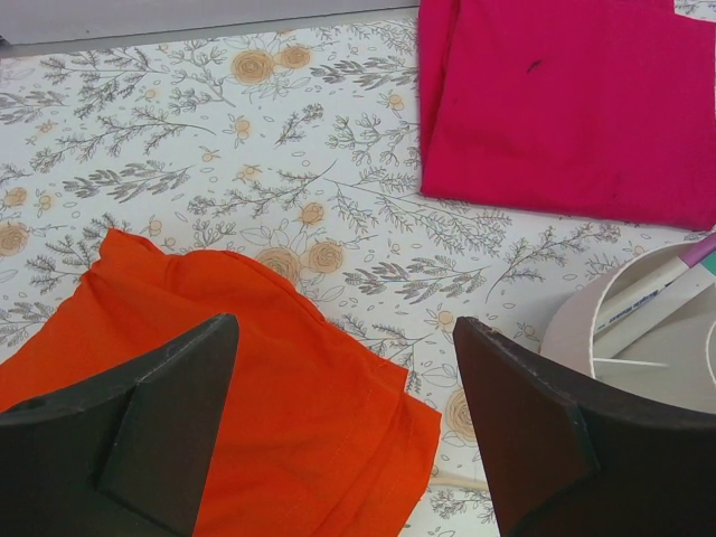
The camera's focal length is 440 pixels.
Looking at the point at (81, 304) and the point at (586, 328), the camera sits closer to the point at (586, 328).
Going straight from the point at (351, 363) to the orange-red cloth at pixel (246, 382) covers 7.1 centimetres.
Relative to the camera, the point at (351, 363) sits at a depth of 30.0 centimetres.
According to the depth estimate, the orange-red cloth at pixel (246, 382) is 27.6 centimetres from the camera.
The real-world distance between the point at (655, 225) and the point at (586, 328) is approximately 19.2 centimetres.
